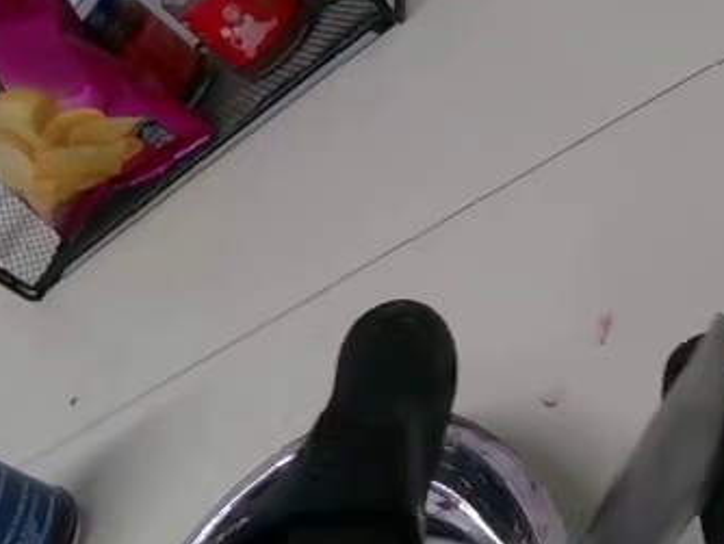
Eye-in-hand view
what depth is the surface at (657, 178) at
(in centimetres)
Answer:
roughly 21.6 cm
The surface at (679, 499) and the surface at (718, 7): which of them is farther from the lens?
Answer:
the surface at (718, 7)
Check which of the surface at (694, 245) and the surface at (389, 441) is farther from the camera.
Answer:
the surface at (694, 245)
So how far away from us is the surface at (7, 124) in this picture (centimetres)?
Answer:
roughly 48.5 cm
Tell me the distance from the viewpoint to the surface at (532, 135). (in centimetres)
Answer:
roughly 27.2 cm
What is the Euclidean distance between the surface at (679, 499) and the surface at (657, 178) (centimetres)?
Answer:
roughly 15.0 cm
